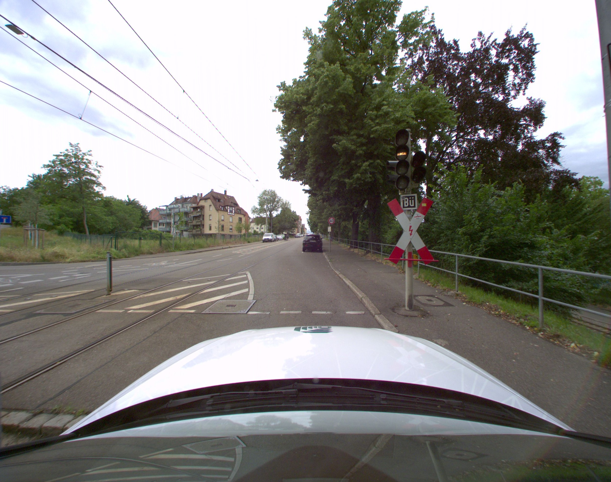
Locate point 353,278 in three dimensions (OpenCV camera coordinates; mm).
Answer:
(1433, 1249, 7464)

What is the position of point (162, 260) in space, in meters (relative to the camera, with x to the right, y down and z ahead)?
(-8.96, 1.24, 13.85)

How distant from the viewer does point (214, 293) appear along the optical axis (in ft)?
19.5

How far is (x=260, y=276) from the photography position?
27.4 feet

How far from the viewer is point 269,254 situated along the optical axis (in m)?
17.6

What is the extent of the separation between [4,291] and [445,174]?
13.1m

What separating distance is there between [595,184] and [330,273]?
51.4 meters

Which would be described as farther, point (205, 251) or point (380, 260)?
point (205, 251)

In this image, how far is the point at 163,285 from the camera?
23.3 feet

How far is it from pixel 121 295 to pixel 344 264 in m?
8.53

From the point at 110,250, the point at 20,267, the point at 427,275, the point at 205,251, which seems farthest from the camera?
the point at 205,251

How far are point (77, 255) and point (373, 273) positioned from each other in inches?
703

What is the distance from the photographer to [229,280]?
7.65m

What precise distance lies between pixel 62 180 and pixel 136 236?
18371 millimetres

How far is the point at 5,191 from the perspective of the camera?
176 ft

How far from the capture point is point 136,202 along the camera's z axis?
3048 inches

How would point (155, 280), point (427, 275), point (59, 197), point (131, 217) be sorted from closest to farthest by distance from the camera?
point (427, 275) → point (155, 280) → point (59, 197) → point (131, 217)

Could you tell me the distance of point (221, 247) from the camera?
2752 cm

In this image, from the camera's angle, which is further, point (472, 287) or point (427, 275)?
point (427, 275)

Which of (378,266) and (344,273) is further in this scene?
(378,266)

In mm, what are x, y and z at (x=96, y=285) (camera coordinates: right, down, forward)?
(-6602, 1413, 7059)

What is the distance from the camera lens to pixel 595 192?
34.7m

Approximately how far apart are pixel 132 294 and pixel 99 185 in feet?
154
